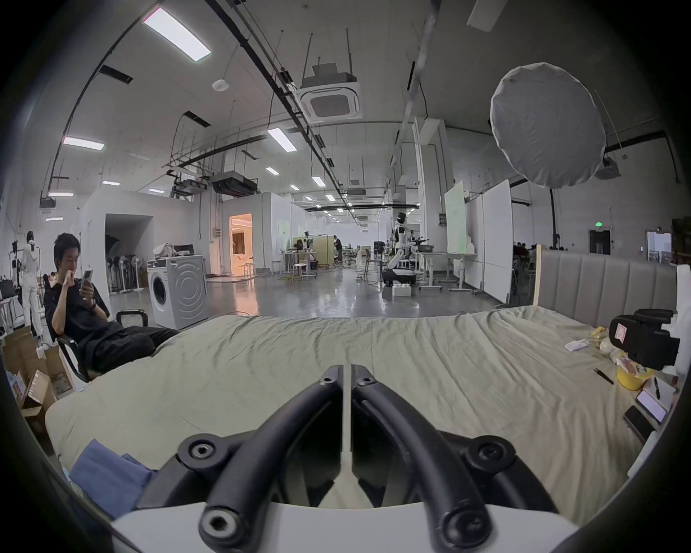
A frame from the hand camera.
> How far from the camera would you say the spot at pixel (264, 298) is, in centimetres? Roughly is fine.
384 cm
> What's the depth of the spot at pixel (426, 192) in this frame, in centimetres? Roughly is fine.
547 cm
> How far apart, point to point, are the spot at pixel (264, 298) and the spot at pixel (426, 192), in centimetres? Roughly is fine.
524 cm
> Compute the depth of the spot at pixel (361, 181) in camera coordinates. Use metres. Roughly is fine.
8.23 m
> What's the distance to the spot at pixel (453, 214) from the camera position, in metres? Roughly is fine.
3.81 m
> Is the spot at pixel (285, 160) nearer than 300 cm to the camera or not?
no
